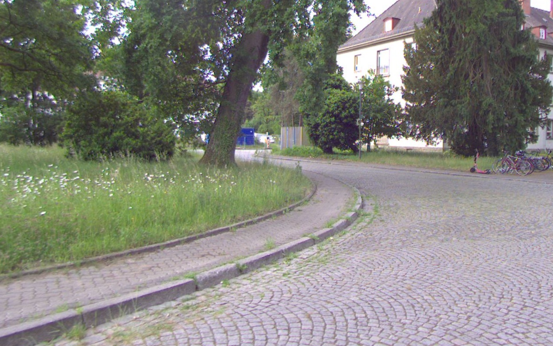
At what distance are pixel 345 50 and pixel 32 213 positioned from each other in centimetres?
5123

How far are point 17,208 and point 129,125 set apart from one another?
1867 cm

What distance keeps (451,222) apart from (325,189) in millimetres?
4926

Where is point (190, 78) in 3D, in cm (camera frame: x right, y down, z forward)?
(-379, -404, 2032)

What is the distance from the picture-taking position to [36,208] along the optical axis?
634cm

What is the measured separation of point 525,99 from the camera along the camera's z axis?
28.1 meters

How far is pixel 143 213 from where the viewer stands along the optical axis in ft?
23.6

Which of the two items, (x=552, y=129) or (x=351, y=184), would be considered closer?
(x=351, y=184)

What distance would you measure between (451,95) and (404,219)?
72.3 feet

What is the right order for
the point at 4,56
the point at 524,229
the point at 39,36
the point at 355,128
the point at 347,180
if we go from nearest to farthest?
the point at 524,229 → the point at 347,180 → the point at 39,36 → the point at 4,56 → the point at 355,128

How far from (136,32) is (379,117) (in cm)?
2579

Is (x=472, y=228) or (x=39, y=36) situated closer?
(x=472, y=228)

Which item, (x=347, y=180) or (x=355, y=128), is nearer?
(x=347, y=180)

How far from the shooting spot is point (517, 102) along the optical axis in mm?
28119

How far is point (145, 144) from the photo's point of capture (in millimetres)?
22934

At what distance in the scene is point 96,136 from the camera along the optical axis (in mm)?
22258

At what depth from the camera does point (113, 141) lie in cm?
2214

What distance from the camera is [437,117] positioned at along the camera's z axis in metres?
29.5

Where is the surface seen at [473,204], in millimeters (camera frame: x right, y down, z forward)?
(4584, 712, 10776)

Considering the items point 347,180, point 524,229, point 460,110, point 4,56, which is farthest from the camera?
point 460,110

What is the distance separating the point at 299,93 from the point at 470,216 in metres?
5.35

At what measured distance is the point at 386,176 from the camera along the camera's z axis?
18634 millimetres

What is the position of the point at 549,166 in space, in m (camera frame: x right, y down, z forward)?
(14.93, -0.35, 25.00)
